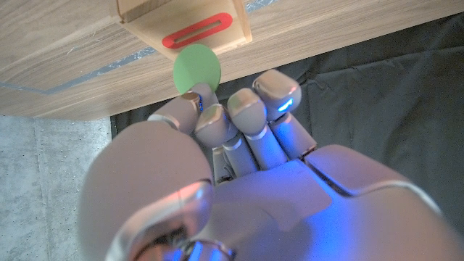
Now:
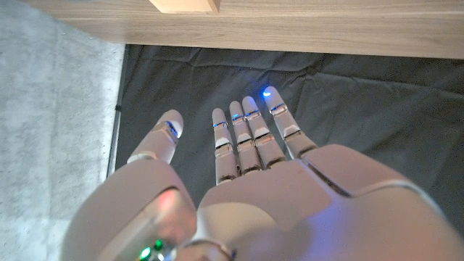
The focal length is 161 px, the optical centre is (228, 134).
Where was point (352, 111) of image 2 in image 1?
[365, 97]
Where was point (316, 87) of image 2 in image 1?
[321, 88]
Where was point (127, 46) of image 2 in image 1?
[112, 117]
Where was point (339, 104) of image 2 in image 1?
[350, 95]
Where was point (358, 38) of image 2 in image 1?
[352, 30]
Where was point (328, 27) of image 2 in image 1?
[324, 29]
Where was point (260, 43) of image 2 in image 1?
[254, 67]
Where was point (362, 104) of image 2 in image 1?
[372, 87]
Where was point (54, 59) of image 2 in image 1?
[36, 160]
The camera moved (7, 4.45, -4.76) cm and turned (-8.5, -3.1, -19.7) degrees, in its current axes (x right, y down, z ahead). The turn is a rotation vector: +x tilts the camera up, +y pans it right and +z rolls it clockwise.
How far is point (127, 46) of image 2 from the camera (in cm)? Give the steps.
Same point in image 1: (112, 117)
Lens distortion: small, but non-square pixels can throw off triangulation
Depth by eye ≈ 73.5 cm
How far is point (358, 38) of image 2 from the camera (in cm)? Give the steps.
Same point in image 1: (352, 30)
Lens distortion: small, but non-square pixels can throw off triangulation
Depth by eye ≈ 37.2 cm
